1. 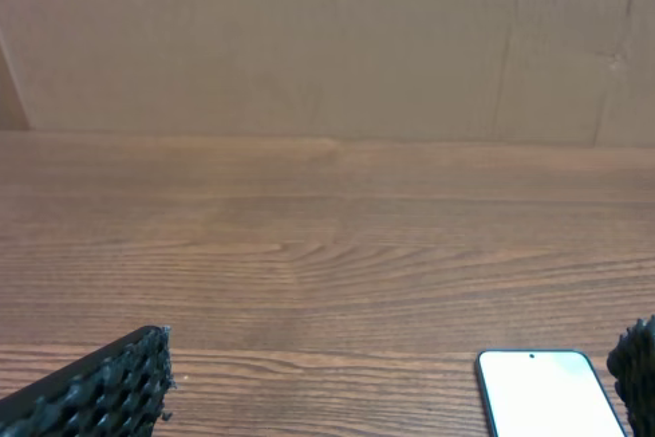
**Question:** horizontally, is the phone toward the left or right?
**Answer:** right

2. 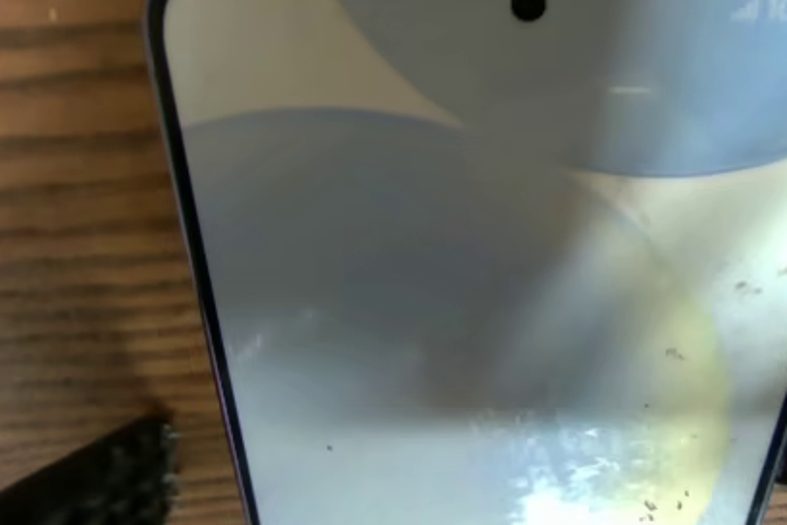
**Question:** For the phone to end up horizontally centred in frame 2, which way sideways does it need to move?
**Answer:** left

